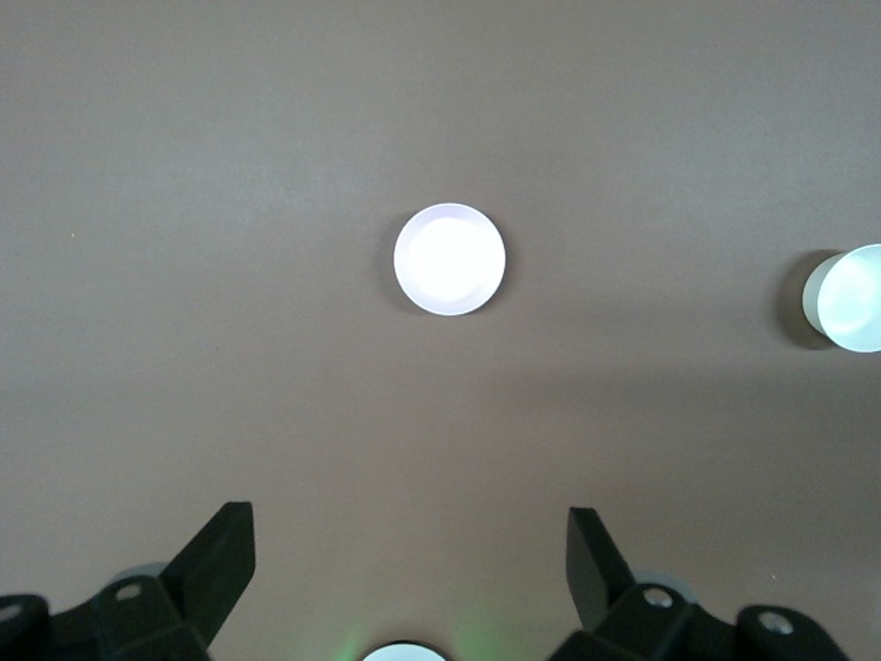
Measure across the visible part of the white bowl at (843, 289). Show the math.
Real size ≈ 10.2 cm
Edge pixels: (841, 254), (841, 346)
Apparent size = 346 − 254 = 92 px
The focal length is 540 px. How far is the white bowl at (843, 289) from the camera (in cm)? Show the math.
Distance = focal length × real size ÷ apparent size = 540 × 10.2 ÷ 92 = 59.9 cm
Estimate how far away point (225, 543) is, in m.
0.133
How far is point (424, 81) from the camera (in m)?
0.583
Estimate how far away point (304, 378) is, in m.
0.636
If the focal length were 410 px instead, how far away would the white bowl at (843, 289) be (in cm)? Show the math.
Distance = focal length × real size ÷ apparent size = 410 × 10.2 ÷ 92 = 45.5 cm
